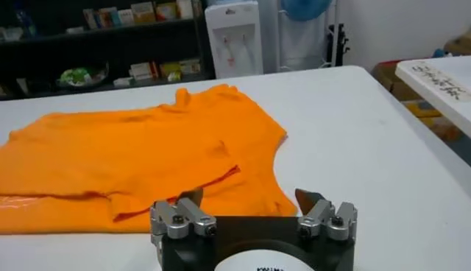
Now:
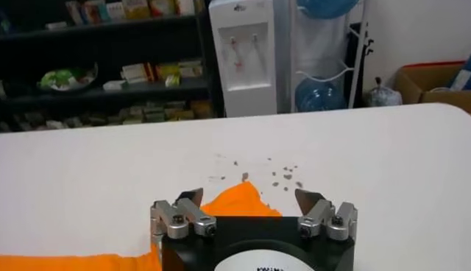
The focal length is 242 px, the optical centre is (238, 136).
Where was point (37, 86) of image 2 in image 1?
[56, 83]
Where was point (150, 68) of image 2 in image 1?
[155, 67]
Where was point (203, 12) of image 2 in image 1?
[200, 16]
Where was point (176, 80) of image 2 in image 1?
[177, 76]
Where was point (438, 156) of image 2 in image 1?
[334, 89]
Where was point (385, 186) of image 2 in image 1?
[296, 103]
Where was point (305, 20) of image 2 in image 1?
[289, 22]
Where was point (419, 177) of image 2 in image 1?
[317, 99]
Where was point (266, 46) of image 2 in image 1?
[253, 44]
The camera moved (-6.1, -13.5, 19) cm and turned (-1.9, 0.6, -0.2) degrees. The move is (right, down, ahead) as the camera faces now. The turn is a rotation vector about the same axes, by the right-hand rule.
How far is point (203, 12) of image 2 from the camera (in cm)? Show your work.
Match in image 1: (200, 16)
Lens distortion: small
Without the rotation = (200, 16) rotated by (1.9, -0.6, 0.2) degrees = (197, 5)
Parallax in y = 5 - 12 = -7 px, too small to triangulate
Estimated depth ≈ 128.4 cm
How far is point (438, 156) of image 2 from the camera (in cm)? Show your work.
Match in image 1: (334, 89)
Lens distortion: small
Without the rotation = (334, 89) rotated by (1.9, -0.6, 0.2) degrees = (332, 81)
Parallax in x = 332 - 438 = -106 px
Pixels from centre = 332 - 238 = 94 px
Depth = (focal length · move right - pixels from centre · move ahead) / parallax = (242 · (-6.1) - 94 · 19) / (-106) = (-1476.2 - 1786) / (-106) = -3262.2 / (-106) = 30.8 cm
